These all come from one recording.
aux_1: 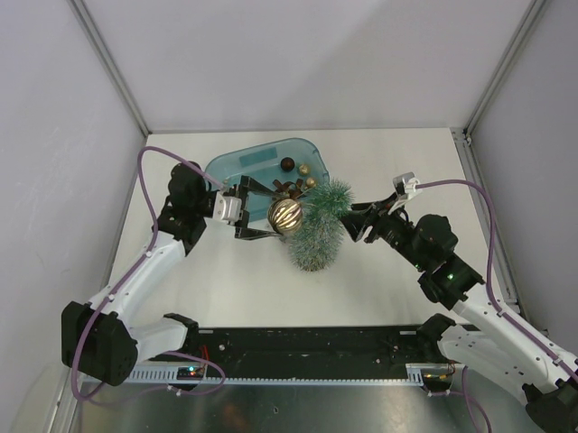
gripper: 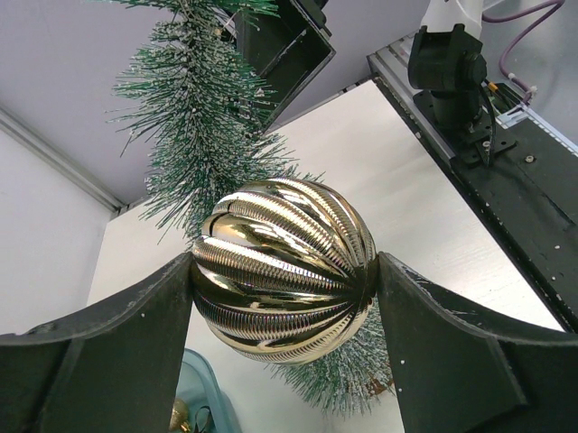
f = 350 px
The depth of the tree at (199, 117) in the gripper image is 7.2 inches.
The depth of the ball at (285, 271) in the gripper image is 4.8 inches.
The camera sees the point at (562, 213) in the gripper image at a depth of 15.6 inches.
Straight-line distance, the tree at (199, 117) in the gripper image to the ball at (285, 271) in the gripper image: 4.1 inches.
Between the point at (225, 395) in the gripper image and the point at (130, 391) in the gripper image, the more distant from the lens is the point at (225, 395) in the gripper image.
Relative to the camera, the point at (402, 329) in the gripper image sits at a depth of 4.4 inches.
